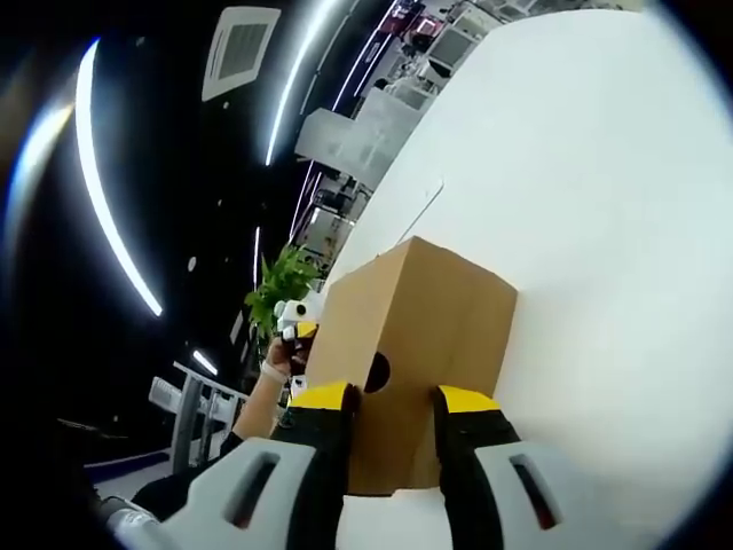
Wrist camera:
The distance from the camera to the point at x=438, y=389 comes out to 11 centimeters.
Of the two, the point at x=332, y=225 and the point at x=352, y=170, the farther is the point at x=332, y=225.
The depth of the point at x=316, y=214 minus the depth of the point at x=347, y=157 comes out to 473 centimeters.
The real-world distance between the point at x=438, y=389 and the point at x=347, y=157 is approximately 118 centimeters.
Measured in 3D, the distance from the point at x=316, y=214 to the point at x=332, y=225 is 50 centimeters.
Between the point at x=371, y=274 and the point at x=332, y=402, the lens is nearest to the point at x=332, y=402.
The point at x=352, y=170 lies at a distance from the point at x=332, y=402 of about 118 centimeters.
